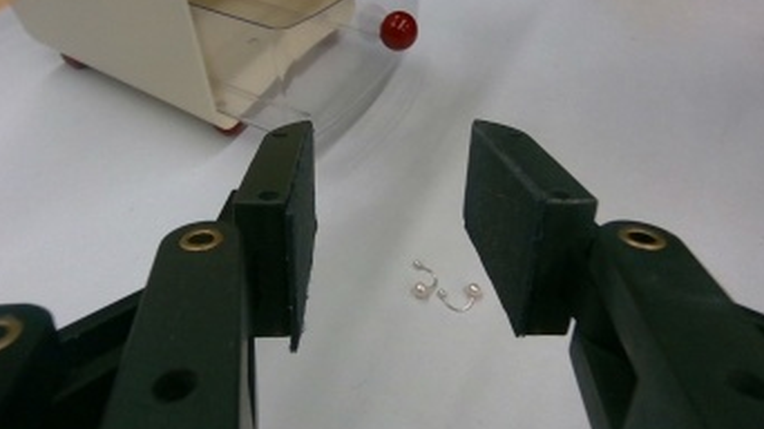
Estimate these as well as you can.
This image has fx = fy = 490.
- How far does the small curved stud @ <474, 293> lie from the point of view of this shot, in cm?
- 19.1 centimetres
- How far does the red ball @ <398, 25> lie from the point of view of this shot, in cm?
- 21.3 centimetres
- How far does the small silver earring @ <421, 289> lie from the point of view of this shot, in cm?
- 19.3 centimetres
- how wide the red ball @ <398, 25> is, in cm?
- 1.6 centimetres
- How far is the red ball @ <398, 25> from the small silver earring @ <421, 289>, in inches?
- 4.5 inches
